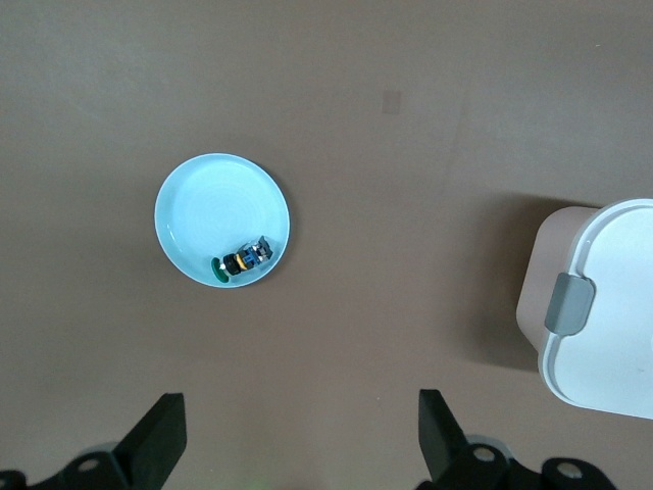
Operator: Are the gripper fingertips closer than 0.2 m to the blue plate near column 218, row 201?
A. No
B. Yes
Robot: A. No
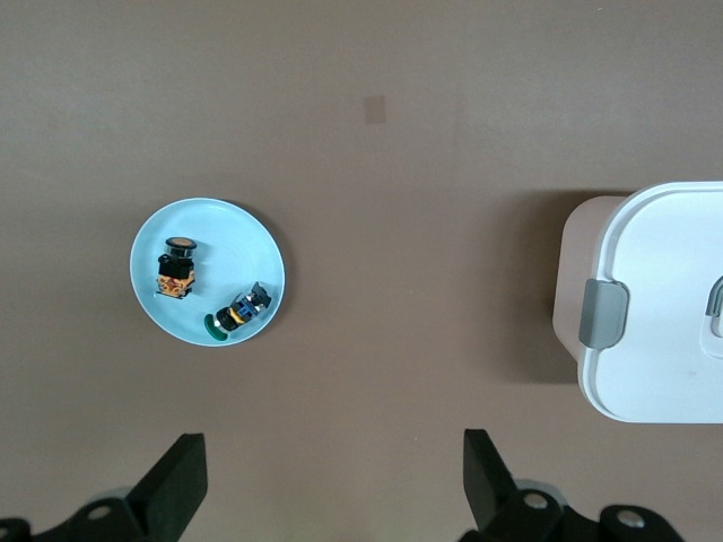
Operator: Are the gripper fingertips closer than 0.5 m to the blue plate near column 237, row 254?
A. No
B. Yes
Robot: B. Yes
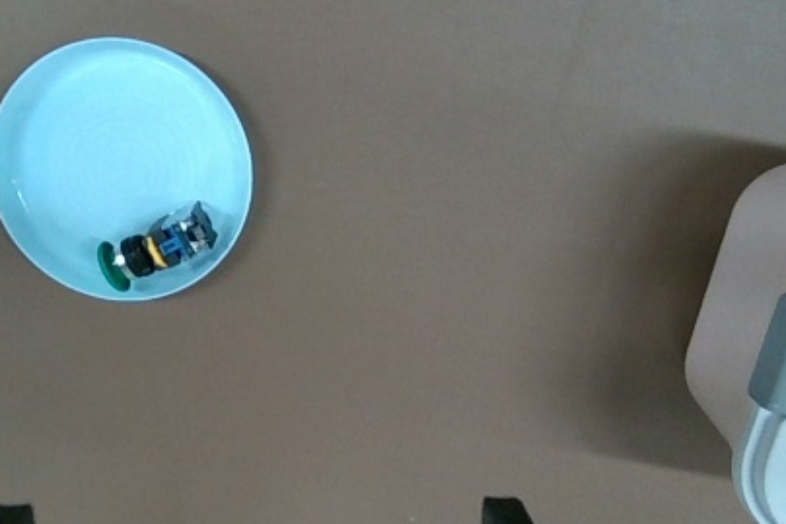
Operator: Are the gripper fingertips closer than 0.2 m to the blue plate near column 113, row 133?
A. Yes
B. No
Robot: B. No
